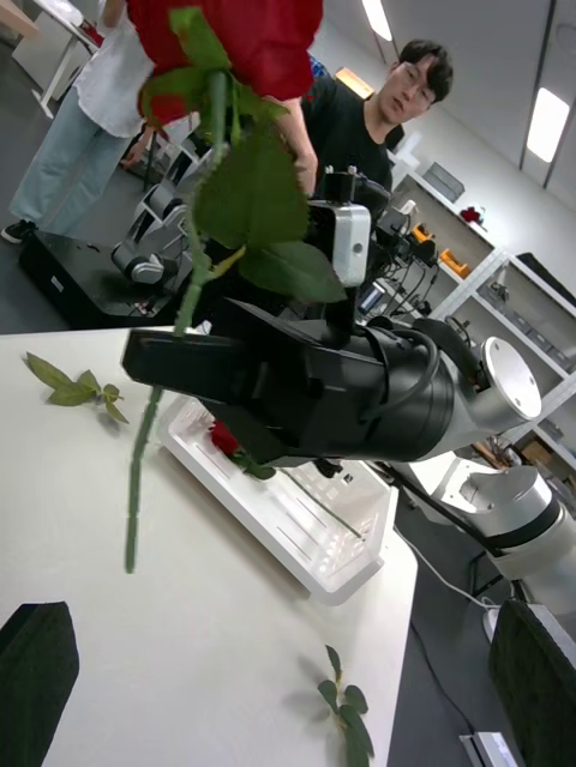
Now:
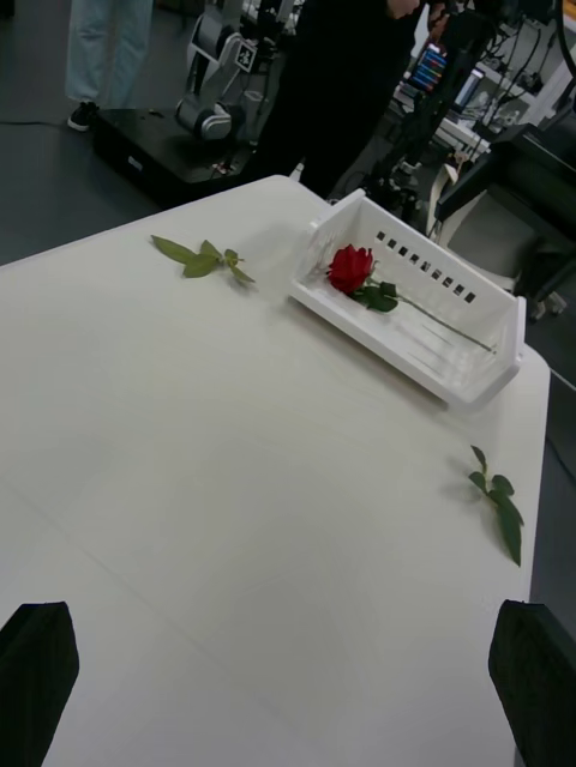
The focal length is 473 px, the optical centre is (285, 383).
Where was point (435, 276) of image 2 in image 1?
hidden
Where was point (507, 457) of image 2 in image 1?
[364, 662]
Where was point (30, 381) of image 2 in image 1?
out of view
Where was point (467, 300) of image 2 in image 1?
[345, 480]
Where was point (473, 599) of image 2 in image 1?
out of view
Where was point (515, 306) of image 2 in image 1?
[388, 495]
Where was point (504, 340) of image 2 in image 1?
[374, 529]
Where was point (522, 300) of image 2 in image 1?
[395, 490]
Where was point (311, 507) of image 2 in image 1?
[115, 716]
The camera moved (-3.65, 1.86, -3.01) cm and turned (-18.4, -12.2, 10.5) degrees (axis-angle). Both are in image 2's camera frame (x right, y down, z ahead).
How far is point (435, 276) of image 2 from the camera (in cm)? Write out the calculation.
In image 1: hidden, so can't triangulate
Estimated depth ≈ 87.5 cm
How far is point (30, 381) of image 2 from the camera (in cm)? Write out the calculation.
In image 1: out of view, so can't triangulate
Estimated depth ≈ 46.5 cm
